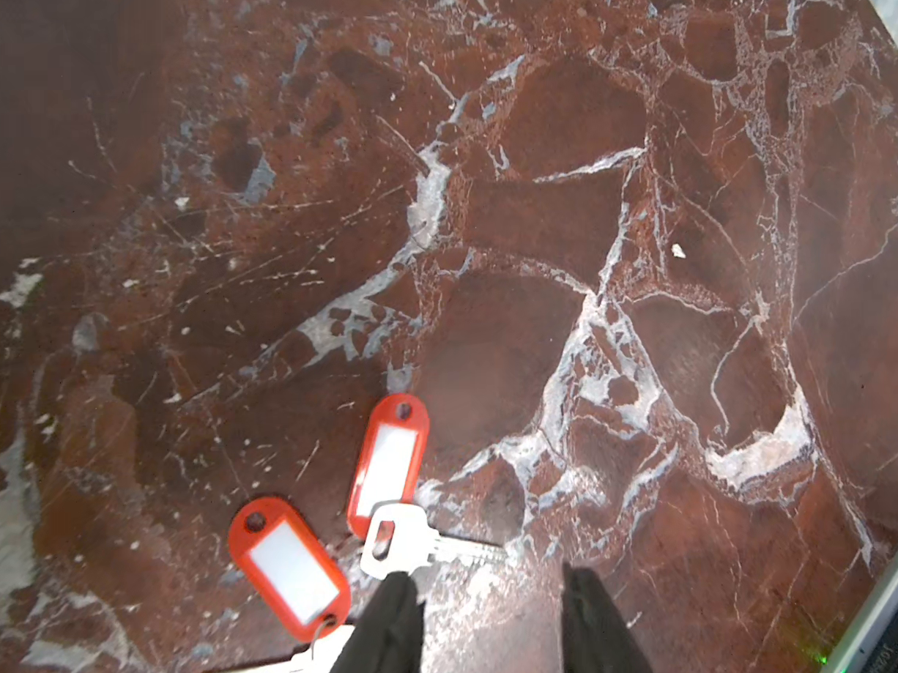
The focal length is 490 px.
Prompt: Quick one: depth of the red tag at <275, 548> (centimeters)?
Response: 16.2 centimeters or so.

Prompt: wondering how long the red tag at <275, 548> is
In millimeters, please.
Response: Roughly 48 millimeters at its longest.

